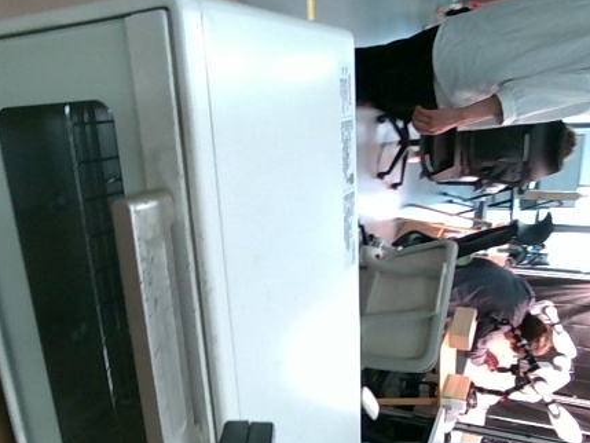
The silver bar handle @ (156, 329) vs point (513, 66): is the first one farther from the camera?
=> no
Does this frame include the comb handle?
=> no
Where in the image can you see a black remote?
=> I can't spot any black remote.
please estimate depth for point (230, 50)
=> It's roughly 0.246 meters from the lens.
